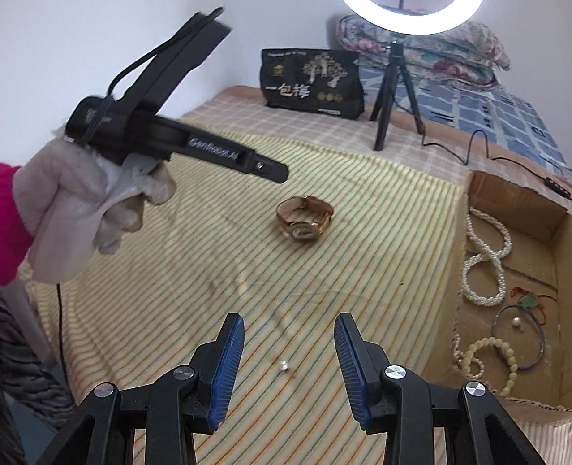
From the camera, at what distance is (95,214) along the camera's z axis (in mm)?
153

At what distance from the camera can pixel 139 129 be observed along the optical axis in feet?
0.440

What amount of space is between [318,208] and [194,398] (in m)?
0.267

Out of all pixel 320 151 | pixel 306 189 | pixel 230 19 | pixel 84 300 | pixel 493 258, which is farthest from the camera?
pixel 230 19

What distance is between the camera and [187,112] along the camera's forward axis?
2.118 ft

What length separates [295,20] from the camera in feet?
2.628

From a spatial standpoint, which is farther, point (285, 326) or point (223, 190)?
point (223, 190)

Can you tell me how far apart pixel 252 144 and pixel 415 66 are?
0.918 metres

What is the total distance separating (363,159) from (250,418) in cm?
36.9

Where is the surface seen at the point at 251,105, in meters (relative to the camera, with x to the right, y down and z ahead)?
(-0.084, -0.314, 0.625)

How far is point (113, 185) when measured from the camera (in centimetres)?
16.0

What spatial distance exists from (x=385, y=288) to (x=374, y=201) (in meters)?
0.132

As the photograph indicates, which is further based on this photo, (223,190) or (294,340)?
(223,190)

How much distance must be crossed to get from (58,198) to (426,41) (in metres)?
1.229

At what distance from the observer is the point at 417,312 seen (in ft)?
0.724

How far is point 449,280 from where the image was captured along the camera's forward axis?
226 millimetres

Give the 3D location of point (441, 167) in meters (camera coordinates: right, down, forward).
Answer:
(0.251, -0.110, 0.390)

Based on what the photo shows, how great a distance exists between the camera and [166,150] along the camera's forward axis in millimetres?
146

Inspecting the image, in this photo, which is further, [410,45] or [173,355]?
[410,45]

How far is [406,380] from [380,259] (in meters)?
0.209

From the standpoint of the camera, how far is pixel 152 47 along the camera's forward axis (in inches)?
18.74

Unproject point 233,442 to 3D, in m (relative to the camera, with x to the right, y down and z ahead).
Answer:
(-0.040, 0.154, 0.158)

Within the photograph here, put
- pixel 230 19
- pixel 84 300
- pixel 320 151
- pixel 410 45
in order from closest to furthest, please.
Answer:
pixel 84 300
pixel 320 151
pixel 230 19
pixel 410 45
